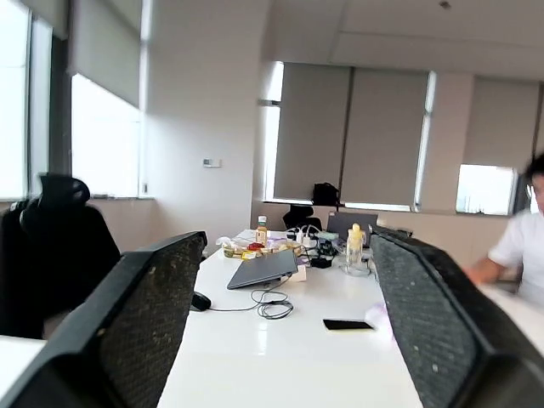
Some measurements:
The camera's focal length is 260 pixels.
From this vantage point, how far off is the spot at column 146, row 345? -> 6.3 cm
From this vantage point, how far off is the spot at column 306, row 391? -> 41.6 cm
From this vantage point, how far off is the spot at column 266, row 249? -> 123.4 cm
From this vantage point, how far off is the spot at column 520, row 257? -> 109.9 cm
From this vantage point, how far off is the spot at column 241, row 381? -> 42.8 cm
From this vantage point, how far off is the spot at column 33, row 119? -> 148.0 cm
